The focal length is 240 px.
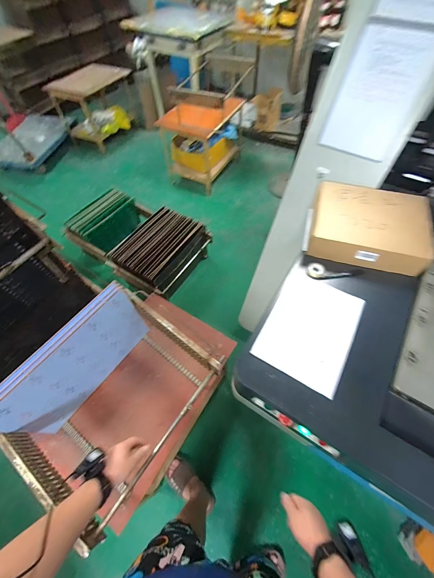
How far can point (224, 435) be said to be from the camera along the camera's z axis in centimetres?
126.7

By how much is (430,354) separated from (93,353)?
905 mm

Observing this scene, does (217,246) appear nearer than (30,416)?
No

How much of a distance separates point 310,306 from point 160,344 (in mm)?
566

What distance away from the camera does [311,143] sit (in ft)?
2.856

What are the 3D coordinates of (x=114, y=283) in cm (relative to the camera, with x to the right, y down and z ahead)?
(-29.4, -1.7, 69.9)

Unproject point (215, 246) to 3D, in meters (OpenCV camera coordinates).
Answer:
(-0.014, -0.330, 1.916)

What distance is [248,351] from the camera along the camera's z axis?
0.625 metres

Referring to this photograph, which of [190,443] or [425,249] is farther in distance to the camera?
[190,443]

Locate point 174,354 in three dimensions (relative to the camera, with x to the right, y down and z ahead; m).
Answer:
(-0.162, 0.251, 0.934)

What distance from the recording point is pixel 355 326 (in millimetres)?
653

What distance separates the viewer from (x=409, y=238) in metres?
0.677

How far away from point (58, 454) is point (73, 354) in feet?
1.229

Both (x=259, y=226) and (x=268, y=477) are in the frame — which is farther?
(x=259, y=226)

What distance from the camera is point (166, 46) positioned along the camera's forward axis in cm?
206.6

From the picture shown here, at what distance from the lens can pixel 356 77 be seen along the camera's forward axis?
75.0 cm

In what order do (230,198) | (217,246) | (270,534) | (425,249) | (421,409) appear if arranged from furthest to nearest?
(230,198)
(217,246)
(270,534)
(425,249)
(421,409)

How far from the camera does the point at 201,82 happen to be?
2223mm

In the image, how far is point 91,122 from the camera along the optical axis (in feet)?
7.460

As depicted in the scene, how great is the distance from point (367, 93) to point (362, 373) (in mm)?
834

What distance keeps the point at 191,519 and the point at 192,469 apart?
287 millimetres

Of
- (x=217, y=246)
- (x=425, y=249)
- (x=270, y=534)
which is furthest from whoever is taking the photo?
(x=217, y=246)

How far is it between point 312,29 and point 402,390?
1936 mm
